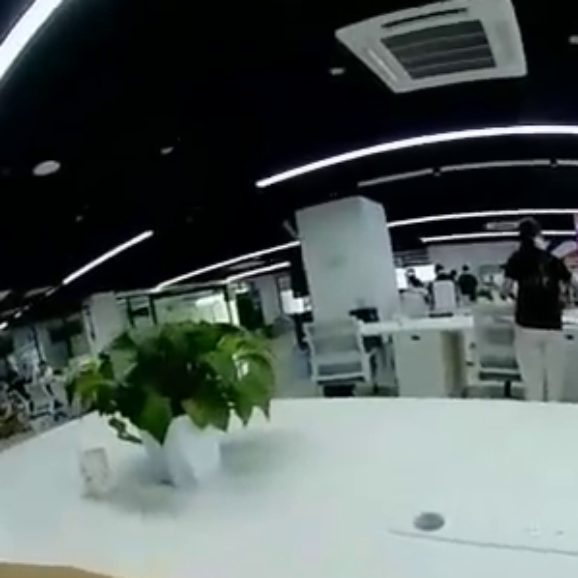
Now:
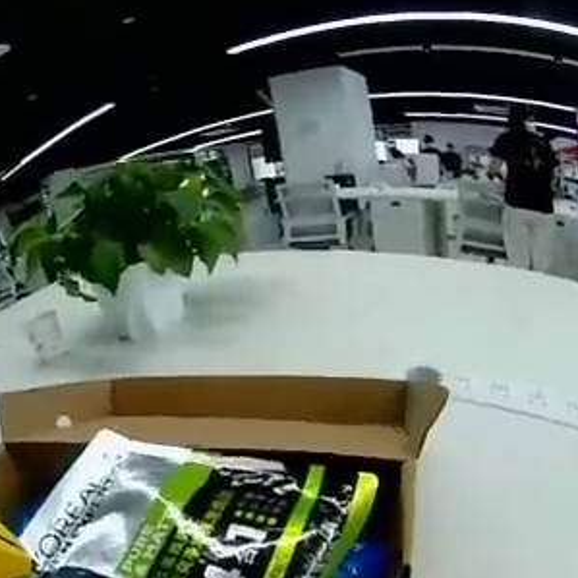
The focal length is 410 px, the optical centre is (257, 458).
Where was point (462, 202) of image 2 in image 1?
[478, 329]
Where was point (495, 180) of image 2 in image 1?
[508, 301]
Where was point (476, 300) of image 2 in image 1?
[484, 441]
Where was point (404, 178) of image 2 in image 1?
[423, 307]
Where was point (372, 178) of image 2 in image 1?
[393, 311]
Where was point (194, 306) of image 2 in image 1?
[230, 454]
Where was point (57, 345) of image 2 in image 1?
[105, 480]
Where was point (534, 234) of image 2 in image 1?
[546, 353]
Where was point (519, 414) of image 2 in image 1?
[513, 549]
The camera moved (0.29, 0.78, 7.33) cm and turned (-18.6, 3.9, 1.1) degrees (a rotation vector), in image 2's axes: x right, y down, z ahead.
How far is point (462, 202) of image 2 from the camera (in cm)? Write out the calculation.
In image 1: (478, 329)
Lens distortion: too large to triangulate
Depth ≈ 217.6 cm
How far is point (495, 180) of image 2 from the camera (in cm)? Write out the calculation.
In image 1: (508, 301)
Lens distortion: too large to triangulate
Depth ≈ 190.4 cm
